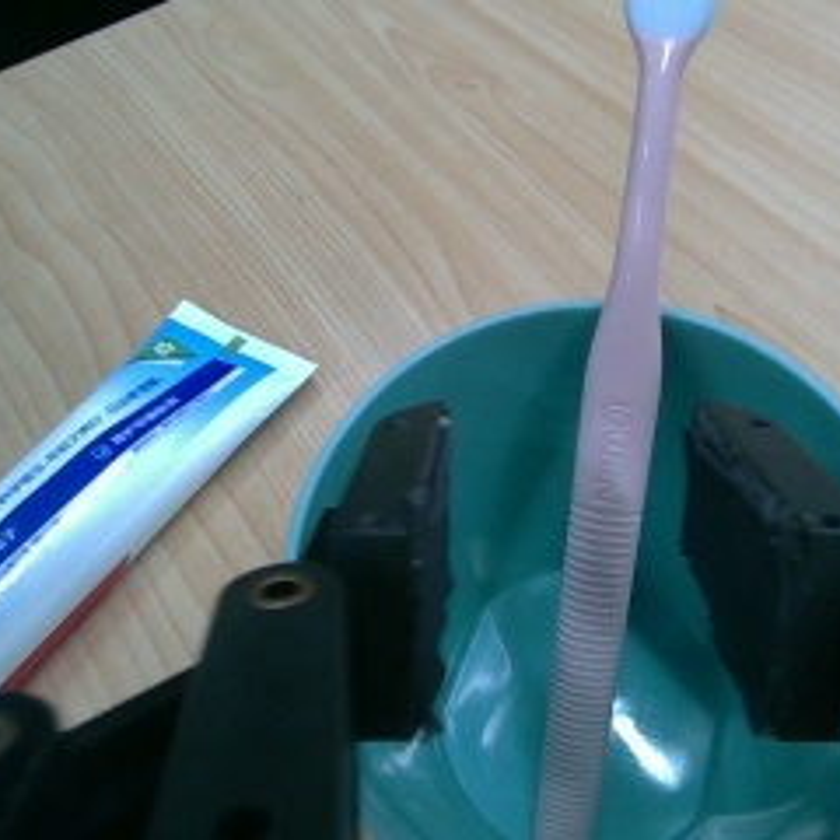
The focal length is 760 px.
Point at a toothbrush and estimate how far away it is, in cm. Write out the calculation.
Position in the image: (628, 316)
Opposite edges: (583, 414), (656, 423)
Size in the image = √((656 - 583)² + (423 - 414)²) = 74 px
Real size ≈ 1.2 cm
Depth = focal length · real size / size in the image = 760 · 1.2 / 74 = 12.3 cm
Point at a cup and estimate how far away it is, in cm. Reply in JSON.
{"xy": [796, 376], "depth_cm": 10.2}
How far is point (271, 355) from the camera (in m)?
0.243
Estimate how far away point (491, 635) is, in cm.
19.2
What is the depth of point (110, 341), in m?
0.265
